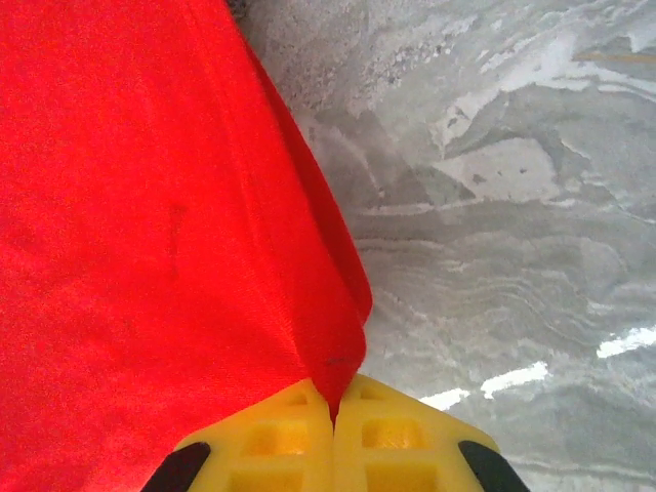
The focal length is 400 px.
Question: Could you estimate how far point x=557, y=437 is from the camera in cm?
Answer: 13.1

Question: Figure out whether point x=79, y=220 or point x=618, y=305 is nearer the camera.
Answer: point x=618, y=305

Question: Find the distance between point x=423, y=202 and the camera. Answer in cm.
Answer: 13.6

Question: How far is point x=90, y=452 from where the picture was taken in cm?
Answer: 20.9

